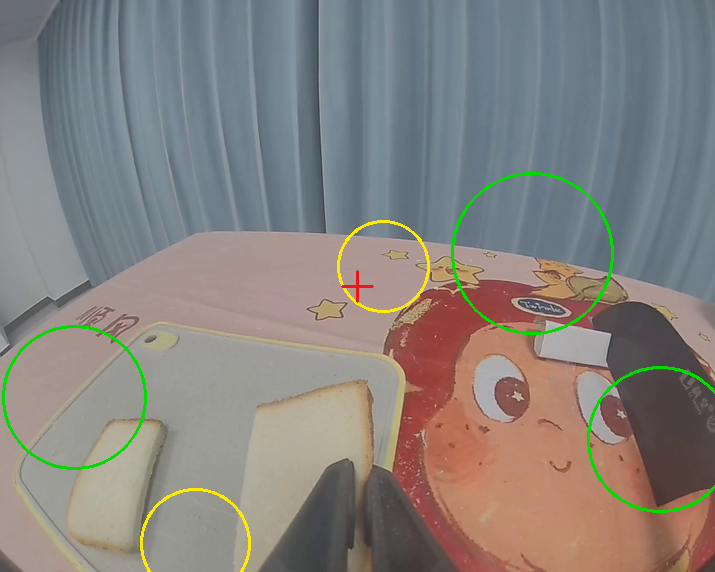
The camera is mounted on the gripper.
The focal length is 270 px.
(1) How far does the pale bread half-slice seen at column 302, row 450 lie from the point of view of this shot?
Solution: around 9.0 cm
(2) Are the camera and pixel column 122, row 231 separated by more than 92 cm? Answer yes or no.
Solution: yes
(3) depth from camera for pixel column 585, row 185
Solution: around 62.6 cm
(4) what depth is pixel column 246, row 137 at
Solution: around 98.4 cm
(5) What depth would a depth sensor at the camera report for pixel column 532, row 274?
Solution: around 32.5 cm
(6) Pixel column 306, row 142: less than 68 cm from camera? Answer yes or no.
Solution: no
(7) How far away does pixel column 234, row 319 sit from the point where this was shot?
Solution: around 24.7 cm
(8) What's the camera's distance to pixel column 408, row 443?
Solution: around 13.3 cm
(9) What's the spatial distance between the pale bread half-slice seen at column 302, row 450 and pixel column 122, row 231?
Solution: around 223.6 cm
